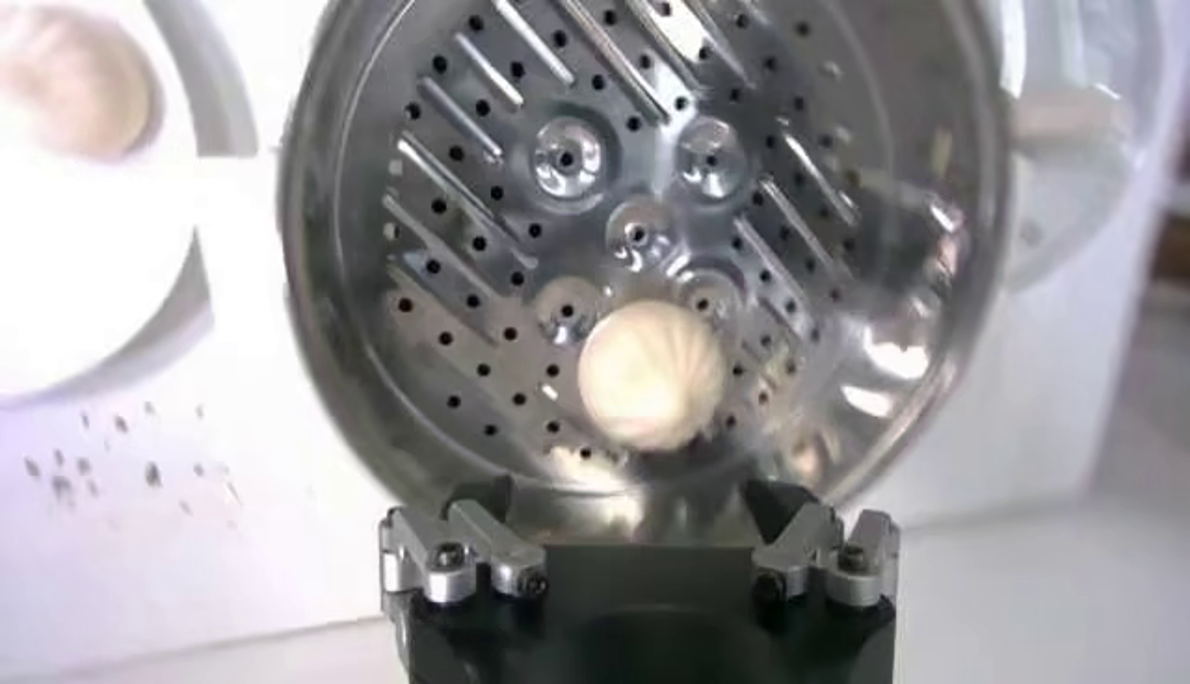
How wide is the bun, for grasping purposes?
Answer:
71 mm
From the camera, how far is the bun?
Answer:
287 mm
